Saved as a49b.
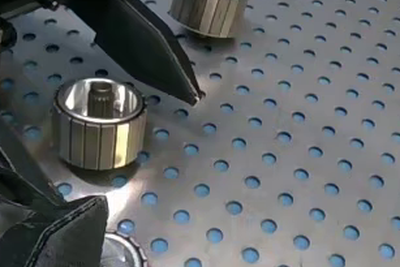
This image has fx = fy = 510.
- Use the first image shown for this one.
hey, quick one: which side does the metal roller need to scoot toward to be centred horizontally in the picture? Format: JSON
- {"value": "right"}
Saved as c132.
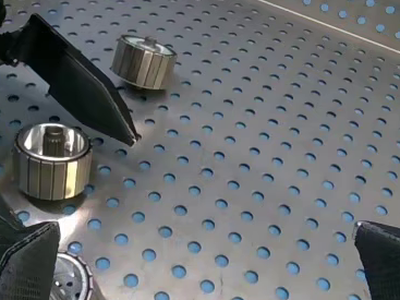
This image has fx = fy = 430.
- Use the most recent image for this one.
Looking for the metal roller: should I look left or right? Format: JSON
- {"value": "left"}
